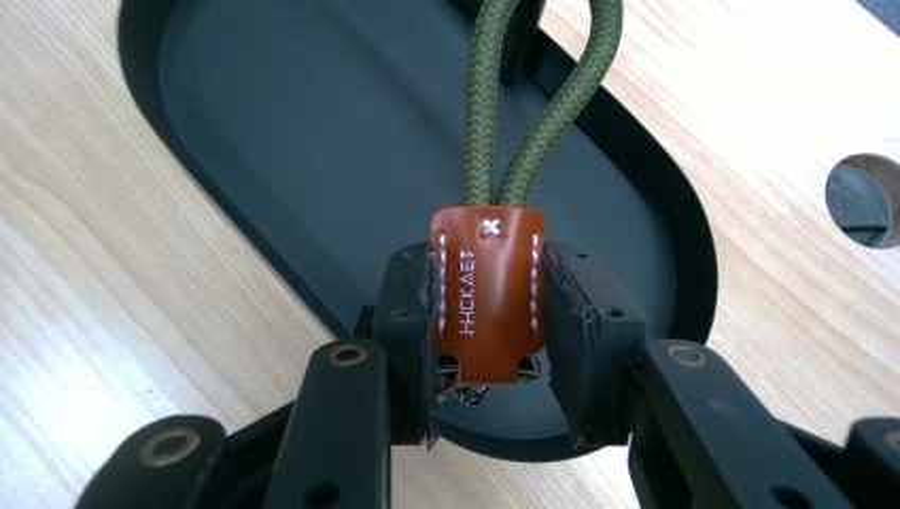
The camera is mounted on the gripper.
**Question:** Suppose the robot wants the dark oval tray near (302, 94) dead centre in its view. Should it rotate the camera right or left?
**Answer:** Left

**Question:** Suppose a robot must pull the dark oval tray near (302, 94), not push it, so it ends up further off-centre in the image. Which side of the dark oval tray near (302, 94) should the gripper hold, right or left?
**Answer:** Left

